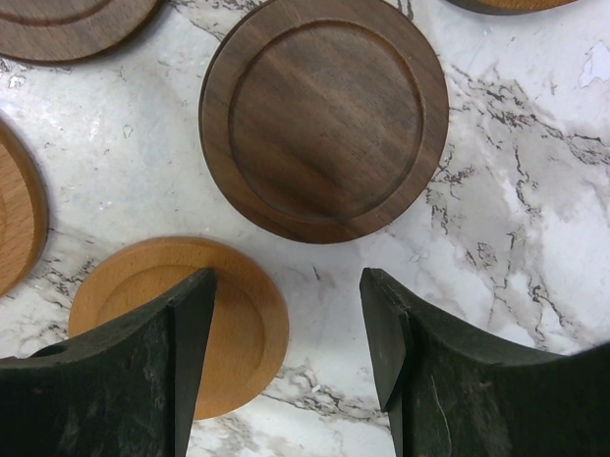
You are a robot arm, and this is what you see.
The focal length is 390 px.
How far off is the surface at (564, 154) from whoever took this picture?
About 0.157 metres
Can you estimate how far the surface at (354, 224) is from the surface at (356, 257)?
About 0.019 metres
Tell me how far into the scene the surface at (564, 80) sits, measured from the camera.
About 0.147 metres
Tell me how far into the scene the surface at (356, 257) sits, measured from the camera.
About 0.164 metres
So how far away from us is the surface at (354, 224) in this picture?
About 0.151 metres
What depth would a depth sensor at the camera report for the surface at (244, 386)?
About 0.173 metres
